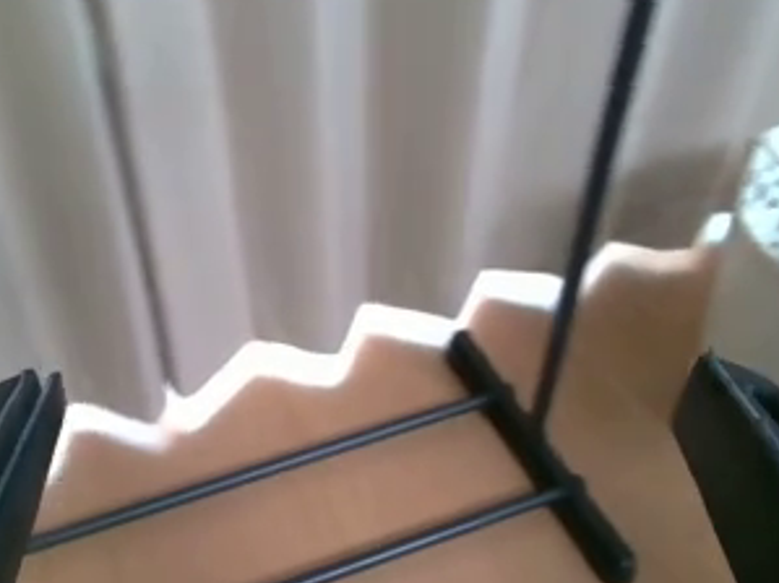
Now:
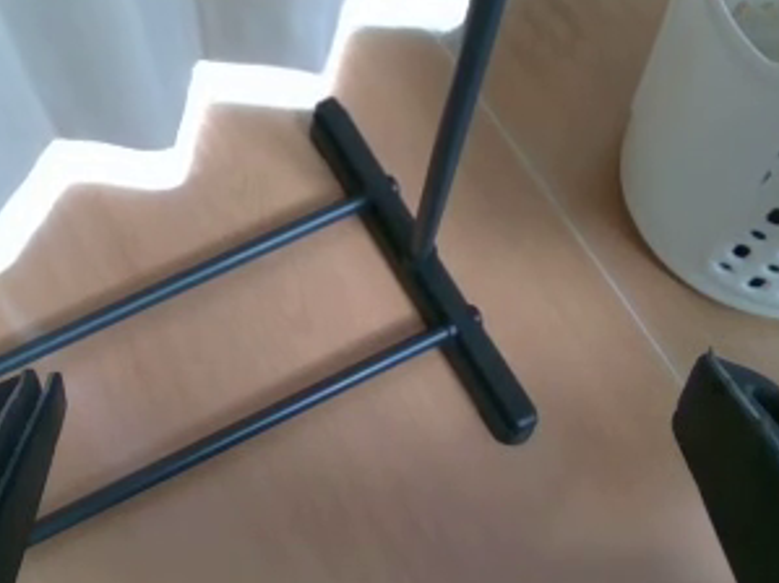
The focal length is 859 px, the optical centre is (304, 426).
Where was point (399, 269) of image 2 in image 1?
[516, 450]
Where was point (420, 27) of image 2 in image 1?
[535, 303]
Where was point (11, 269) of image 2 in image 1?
[204, 428]
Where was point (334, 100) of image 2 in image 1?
[466, 331]
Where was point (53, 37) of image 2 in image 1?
[272, 261]
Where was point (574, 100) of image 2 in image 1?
[653, 346]
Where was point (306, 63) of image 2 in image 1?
[445, 311]
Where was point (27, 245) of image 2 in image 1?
[217, 414]
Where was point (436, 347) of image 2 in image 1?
[547, 506]
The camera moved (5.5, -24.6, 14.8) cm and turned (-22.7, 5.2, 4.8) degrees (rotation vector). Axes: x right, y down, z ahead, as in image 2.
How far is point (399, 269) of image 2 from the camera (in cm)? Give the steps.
Match in image 1: (516, 450)
Lens distortion: small
With the camera's turn undone = (516, 450) rotated by (22.7, -5.2, -4.8) degrees = (433, 81)
Shift in y = 81 - 269 = -188 px
Pixels from centre = 81 - 426 = -345 px
Depth = (focal length * move down - pixels from centre * move ahead) / shift = (859 * (-24.6) - (-345) * 14.8) / (-188) = (-21131.4 - (-5106)) / (-188) = -16025.4 / (-188) = 85.2 cm
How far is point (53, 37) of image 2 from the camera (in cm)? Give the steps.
Match in image 1: (272, 261)
Lens distortion: small
With the camera's turn undone = (272, 261) rotated by (22.7, -5.2, -4.8) degrees = (147, -140)
Shift in y = -140 - 37 = -177 px
Pixels from centre = -140 - 426 = -566 px
Depth = (focal length * move down - pixels from centre * move ahead) / shift = (859 * (-24.6) - (-566) * 14.8) / (-177) = (-21131.4 - (-8376.8)) / (-177) = -12754.6 / (-177) = 72.1 cm
